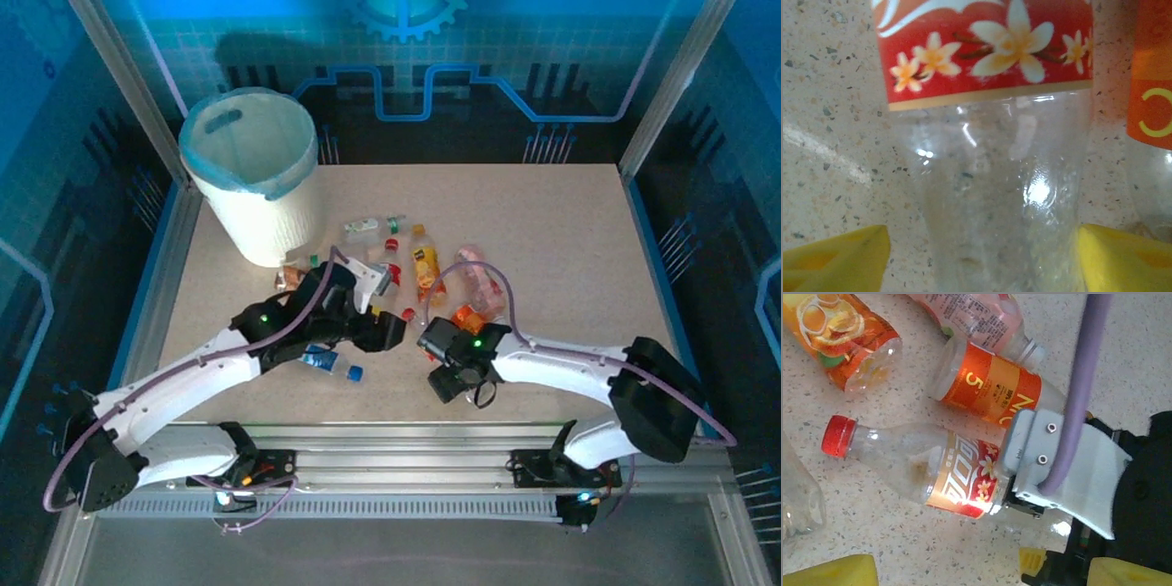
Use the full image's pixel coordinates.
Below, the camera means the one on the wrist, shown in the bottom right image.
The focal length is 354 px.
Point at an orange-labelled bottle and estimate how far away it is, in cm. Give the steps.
Pixel: (989, 387)
Edge pixels: (983, 419), (1010, 361)
Size in pixels = sqrt((1010 - 983)**2 + (419 - 361)**2) = 64 px
True size ~ 5.5 cm
Distance from the camera = focal length * true size / size in pixels = 354 * 5.5 / 64 = 30.4 cm
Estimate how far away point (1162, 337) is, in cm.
50.3
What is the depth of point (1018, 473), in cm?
17.1
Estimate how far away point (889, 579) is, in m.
0.27
